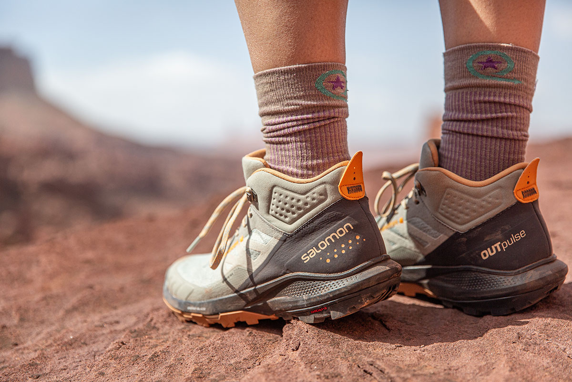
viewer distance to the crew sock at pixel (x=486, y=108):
55.8 centimetres
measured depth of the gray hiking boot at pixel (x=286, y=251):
53.4 centimetres
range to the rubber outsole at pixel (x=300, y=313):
52.8 centimetres
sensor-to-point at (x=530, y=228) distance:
54.7 centimetres
